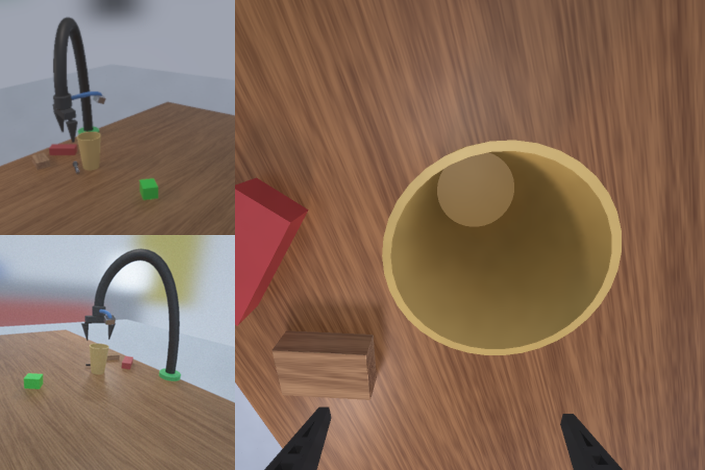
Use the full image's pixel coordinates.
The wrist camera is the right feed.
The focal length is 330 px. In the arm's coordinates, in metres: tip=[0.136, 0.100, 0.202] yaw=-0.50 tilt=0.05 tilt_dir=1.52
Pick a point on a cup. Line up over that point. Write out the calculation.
Cup: at (502, 247)
Where the gripper would land: (446, 278)
Offset right in the picture ≈ 0.031 m
Offset up in the picture ≈ 0.041 m
Picture right, in the arm's axes = (cos(yaw), sin(yaw)) = (cos(-0.50), sin(-0.50)) = (0.878, -0.479)
Picture up, in the arm's axes = (-sin(yaw), cos(yaw)) = (0.479, 0.878)
Move = offset right × picture right + offset up × picture up = 0.031 × (0.878, -0.479) + 0.041 × (0.479, 0.878) = (0.047, 0.021) m
Goal = tip + move = (0.136, 0.100) + (0.047, 0.021) = (0.183, 0.121) m
Length of the move = √(0.047² + 0.021²) = 0.051 m
Already lined up (within 0.02 m)? 0.051 ≥ 0.02, so no
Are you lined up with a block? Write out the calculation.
Block: at (326, 365)
Where the gripper would land: (446, 278)
Offset right in the picture ≈ -0.091 m
Offset up in the picture ≈ -0.063 m
Picture right, in the arm's axes = (cos(yaw), sin(yaw)) = (cos(-0.50), sin(-0.50)) = (0.878, -0.479)
Picture up, in the arm's axes = (-sin(yaw), cos(yaw)) = (0.479, 0.878)
Move = offset right × picture right + offset up × picture up = -0.091 × (0.878, -0.479) + (-0.063) × (0.479, 0.878) = (-0.110, -0.012) m
Goal = tip + move = (0.136, 0.100) + (-0.110, -0.012) = (0.026, 0.088) m
Length of the move = √((-0.110)² + (-0.012)²) = 0.111 m
Lined up (within 0.02 m)? 0.111 ≥ 0.02, so no
